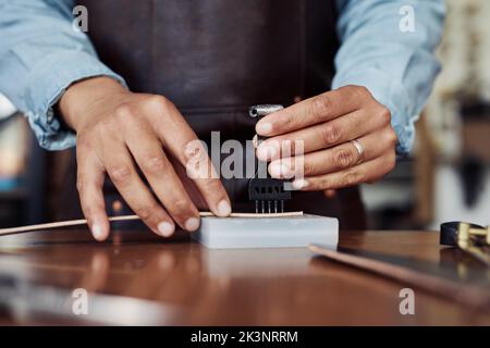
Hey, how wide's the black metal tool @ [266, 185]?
31 mm

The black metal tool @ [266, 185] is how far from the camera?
755 mm

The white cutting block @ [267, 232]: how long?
120 mm

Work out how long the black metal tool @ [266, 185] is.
95 mm

